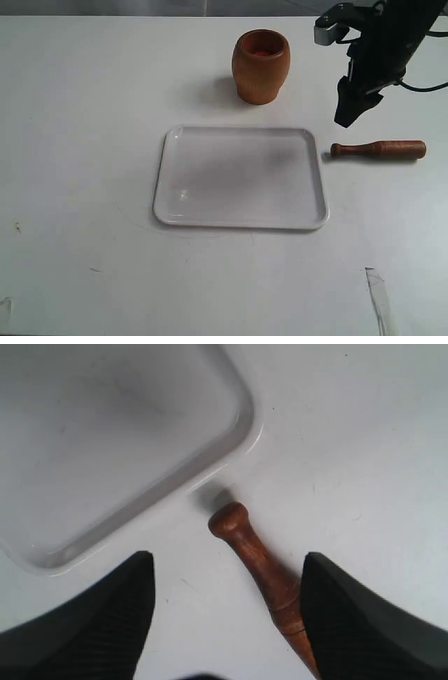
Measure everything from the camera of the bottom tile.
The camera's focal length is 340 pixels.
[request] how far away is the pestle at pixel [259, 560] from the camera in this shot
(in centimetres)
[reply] 19.8 cm.
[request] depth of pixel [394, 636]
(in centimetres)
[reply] 6.7 cm.
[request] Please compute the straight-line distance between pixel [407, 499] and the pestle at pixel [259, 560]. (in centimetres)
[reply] 9.3 cm.
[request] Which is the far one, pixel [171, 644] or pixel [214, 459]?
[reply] Pixel [171, 644].
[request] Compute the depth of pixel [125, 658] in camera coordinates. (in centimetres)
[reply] 9.3 cm.
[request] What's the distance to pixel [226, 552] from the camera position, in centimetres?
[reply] 22.3 cm.
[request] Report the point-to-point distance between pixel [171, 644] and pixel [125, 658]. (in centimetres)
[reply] 16.6 cm.
